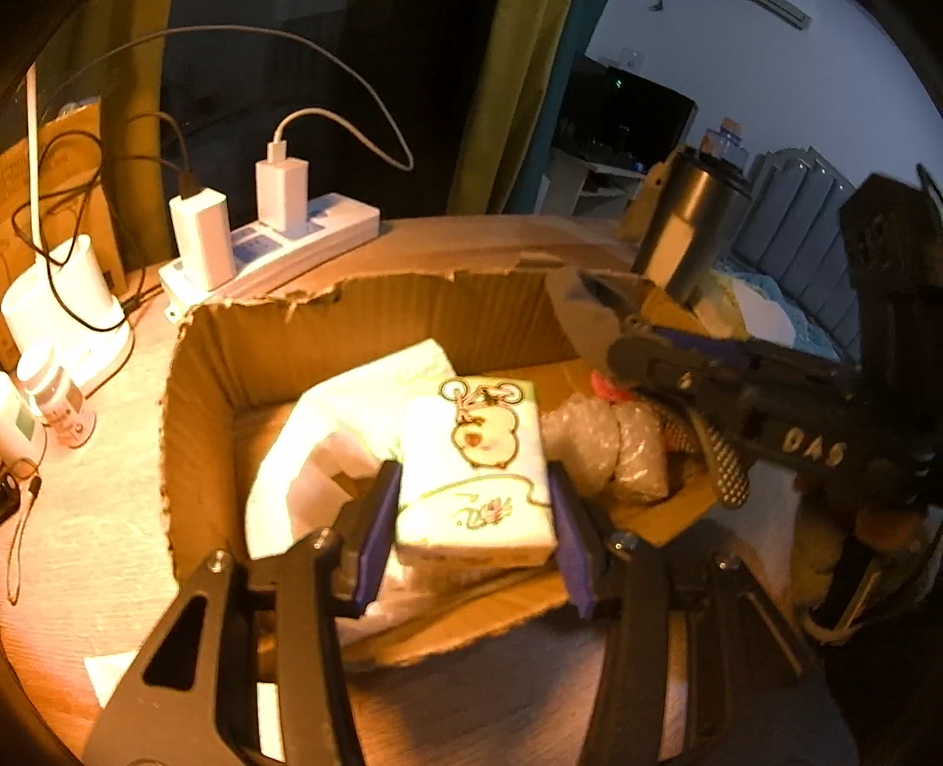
1. To push the white power strip off the farther of the photo's left and right edges, which side of it do I poke, left or right?
Left.
2. After a left-right mirror of this image, would the part of the open cardboard box at <248, 366> sit in the left or right half?
Right.
